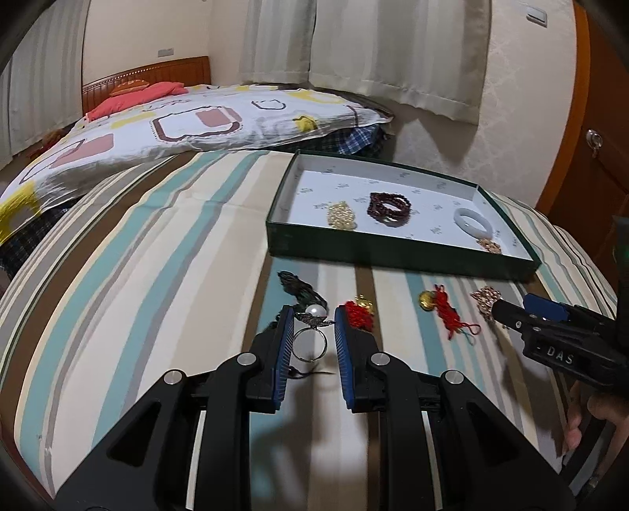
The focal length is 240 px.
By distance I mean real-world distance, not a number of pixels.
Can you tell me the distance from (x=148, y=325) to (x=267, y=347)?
0.128m

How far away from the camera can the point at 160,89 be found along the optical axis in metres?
1.327

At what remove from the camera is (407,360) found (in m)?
0.151

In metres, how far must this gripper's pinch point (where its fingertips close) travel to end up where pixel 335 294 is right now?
0.065

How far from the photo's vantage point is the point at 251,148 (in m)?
0.602

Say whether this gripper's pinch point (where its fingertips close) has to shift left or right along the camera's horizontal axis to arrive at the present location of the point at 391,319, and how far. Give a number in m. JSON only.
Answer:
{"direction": "right", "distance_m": 0.060}

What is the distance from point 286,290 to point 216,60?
2696 mm

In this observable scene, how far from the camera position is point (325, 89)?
104.0 centimetres

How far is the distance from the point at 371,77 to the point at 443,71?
0.299 meters

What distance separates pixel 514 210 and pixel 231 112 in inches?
31.62

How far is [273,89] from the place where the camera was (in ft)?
3.760

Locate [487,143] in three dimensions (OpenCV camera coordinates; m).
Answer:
(0.649, -0.414, 0.669)

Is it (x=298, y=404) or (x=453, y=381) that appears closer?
(x=453, y=381)

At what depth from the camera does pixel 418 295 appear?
199mm

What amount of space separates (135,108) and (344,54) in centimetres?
142.0

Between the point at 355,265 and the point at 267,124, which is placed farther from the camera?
the point at 267,124

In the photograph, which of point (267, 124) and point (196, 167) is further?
point (267, 124)

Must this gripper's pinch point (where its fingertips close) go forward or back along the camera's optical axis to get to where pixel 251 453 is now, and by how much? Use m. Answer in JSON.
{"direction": "back", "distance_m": 0.034}

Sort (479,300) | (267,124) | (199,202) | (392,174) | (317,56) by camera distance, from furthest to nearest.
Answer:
(317,56) → (267,124) → (392,174) → (199,202) → (479,300)

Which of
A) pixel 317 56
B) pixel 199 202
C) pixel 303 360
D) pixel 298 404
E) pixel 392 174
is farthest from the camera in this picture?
pixel 317 56

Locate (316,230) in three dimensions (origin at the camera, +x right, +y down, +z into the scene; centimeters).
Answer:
(0.1, -1.9, 19.7)

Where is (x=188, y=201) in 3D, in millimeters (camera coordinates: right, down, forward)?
(-161, -66, 275)

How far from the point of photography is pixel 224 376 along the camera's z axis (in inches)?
2.52

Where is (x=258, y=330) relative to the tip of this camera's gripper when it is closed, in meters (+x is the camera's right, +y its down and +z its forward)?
(-0.040, 0.019, 0.030)

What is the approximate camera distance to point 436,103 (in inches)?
26.71

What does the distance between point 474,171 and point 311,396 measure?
98.3 cm

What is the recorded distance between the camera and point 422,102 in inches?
29.47
